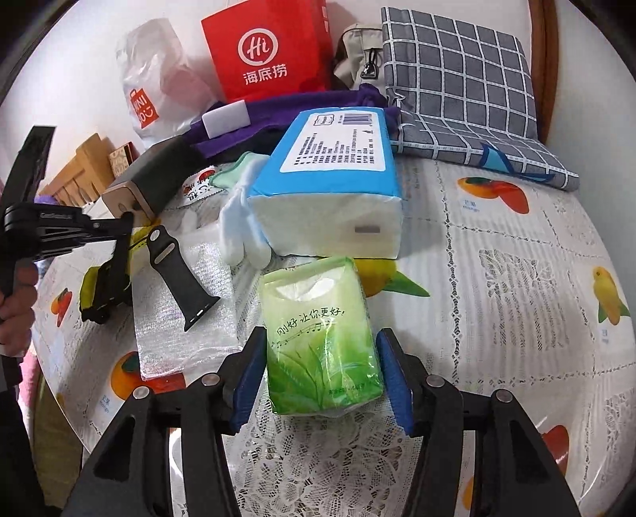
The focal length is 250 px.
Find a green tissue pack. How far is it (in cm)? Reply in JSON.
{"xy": [323, 367], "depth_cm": 9.8}
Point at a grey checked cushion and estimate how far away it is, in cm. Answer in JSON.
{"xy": [458, 79], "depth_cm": 24.5}
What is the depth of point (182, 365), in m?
0.130
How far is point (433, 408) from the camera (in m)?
0.063
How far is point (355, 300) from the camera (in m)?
0.114
